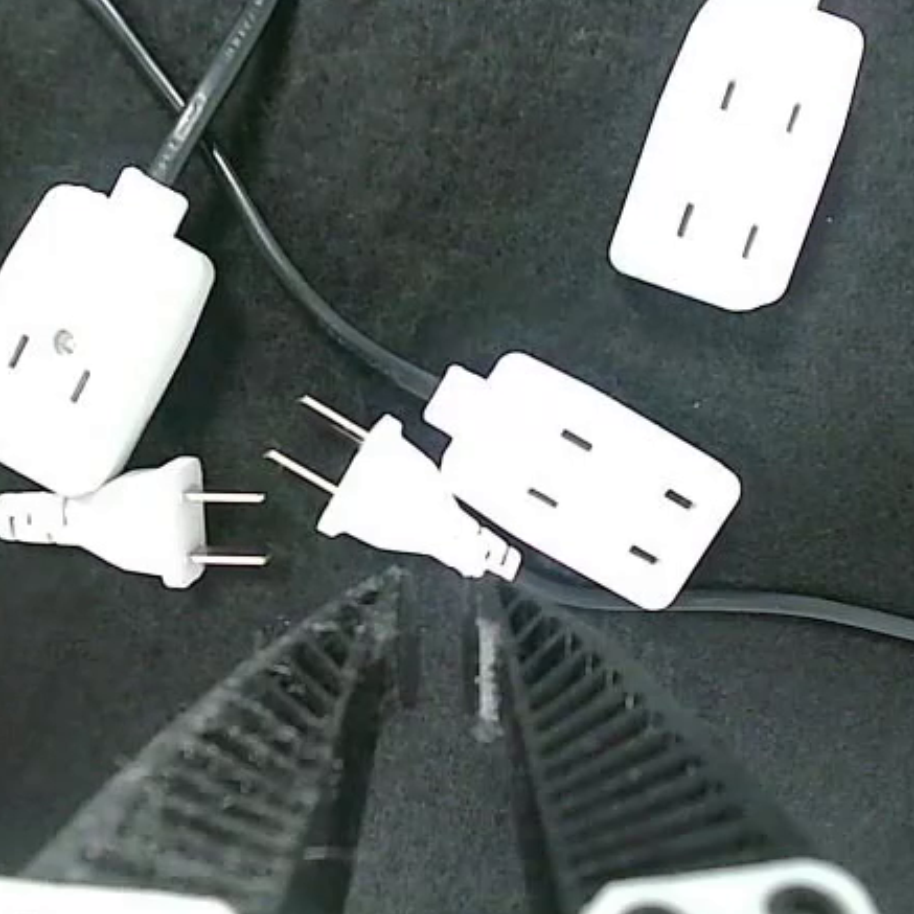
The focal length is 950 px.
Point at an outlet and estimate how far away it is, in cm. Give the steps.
Pixel: (753, 105)
Edge pixels: (656, 109), (826, 169)
Size in the image = sqrt((826 - 656)^2 + (169 - 109)^2) = 180 px
Real size ≈ 3.0 cm
Depth = focal length * real size / size in the image = 950 * 3.0 / 180 = 15.8 cm
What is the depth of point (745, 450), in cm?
18.5
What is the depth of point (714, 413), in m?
0.184
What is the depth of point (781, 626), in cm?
19.1
